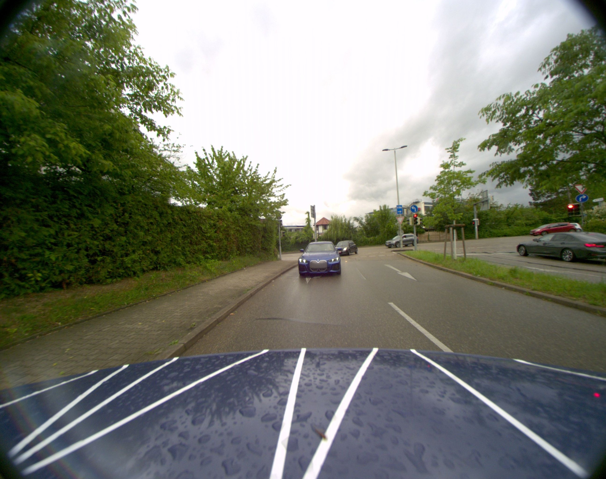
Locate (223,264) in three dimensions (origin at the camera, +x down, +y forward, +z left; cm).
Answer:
(115, 1076, 410)

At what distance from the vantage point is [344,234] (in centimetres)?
4546

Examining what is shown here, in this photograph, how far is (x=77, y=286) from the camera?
4663 millimetres

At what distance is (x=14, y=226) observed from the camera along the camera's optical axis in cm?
353

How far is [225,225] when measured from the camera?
10.9 meters

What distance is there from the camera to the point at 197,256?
899 cm

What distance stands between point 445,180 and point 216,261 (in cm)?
1120

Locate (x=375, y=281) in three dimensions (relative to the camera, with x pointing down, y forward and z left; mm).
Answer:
(1493, 7966, -2684)

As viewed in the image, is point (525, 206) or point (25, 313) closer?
point (25, 313)

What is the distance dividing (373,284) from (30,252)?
8.37m

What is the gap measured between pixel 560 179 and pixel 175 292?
34.5 feet

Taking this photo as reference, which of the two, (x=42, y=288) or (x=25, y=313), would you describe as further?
(x=42, y=288)

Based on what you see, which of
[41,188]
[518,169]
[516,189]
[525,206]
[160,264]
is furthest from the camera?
[525,206]

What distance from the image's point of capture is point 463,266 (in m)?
8.96

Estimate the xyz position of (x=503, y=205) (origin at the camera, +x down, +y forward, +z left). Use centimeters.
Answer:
(-675, 3921, -3666)

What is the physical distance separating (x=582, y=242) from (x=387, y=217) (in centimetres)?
3309

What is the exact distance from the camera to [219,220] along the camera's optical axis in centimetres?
1058

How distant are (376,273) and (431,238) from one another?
121ft

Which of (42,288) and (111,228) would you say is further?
(111,228)

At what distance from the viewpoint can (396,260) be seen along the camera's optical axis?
13.9 metres

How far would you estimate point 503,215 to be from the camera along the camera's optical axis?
37.7 meters

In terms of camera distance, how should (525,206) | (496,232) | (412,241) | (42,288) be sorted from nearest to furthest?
(42,288)
(412,241)
(496,232)
(525,206)

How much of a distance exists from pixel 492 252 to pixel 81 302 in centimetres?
2245
